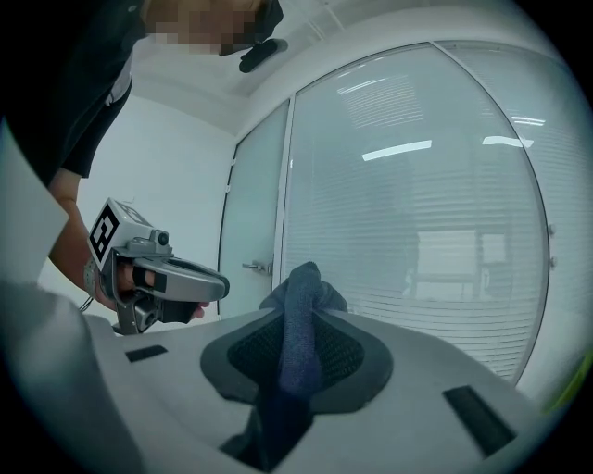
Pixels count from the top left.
> Which of the surface at (x=263, y=111) or the cloth at (x=300, y=300) is the shorter distance from the camera?
the cloth at (x=300, y=300)
> Which of the surface at (x=203, y=154) or the surface at (x=362, y=281) is the shorter distance from the camera?
the surface at (x=362, y=281)
> Which of the surface at (x=214, y=192) or the surface at (x=334, y=251) is the shorter distance from the camera?
the surface at (x=334, y=251)
> Which of the surface at (x=197, y=168) or the surface at (x=332, y=170) is the shorter distance from the camera?
the surface at (x=332, y=170)
